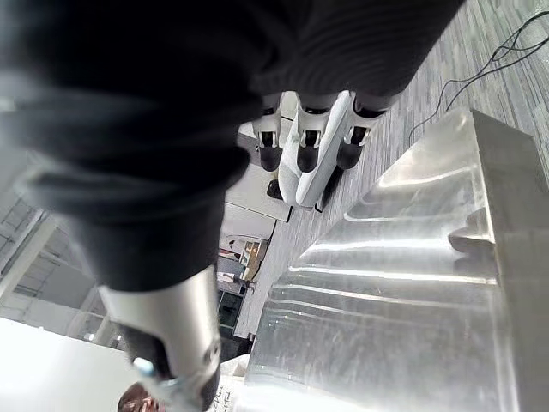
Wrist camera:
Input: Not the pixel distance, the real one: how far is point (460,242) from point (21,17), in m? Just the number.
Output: 0.217
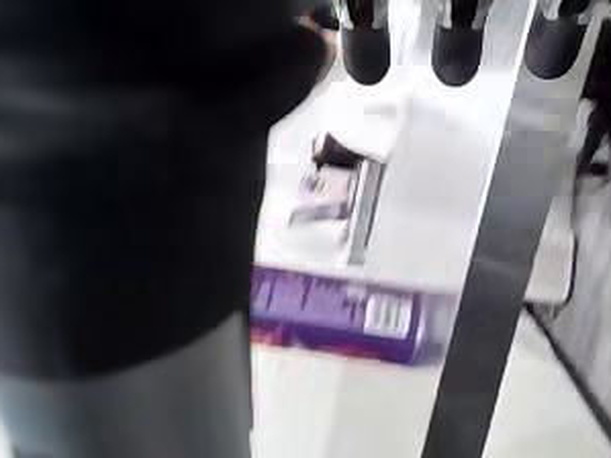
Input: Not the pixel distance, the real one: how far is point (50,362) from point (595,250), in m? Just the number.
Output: 1.603
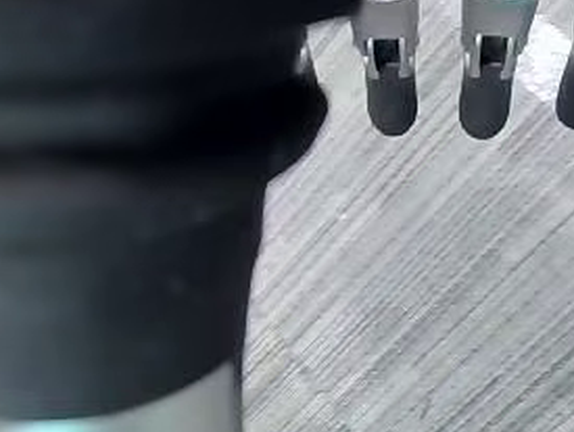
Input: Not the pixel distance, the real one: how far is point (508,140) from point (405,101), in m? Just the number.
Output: 0.441
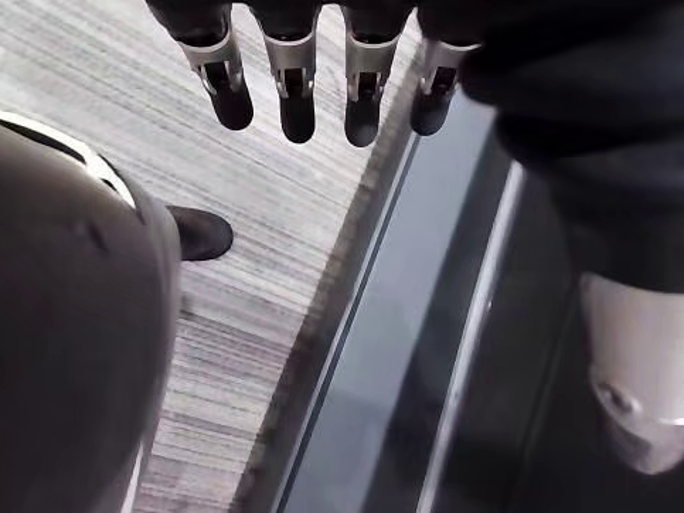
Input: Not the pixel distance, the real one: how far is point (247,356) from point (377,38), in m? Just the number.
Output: 0.551
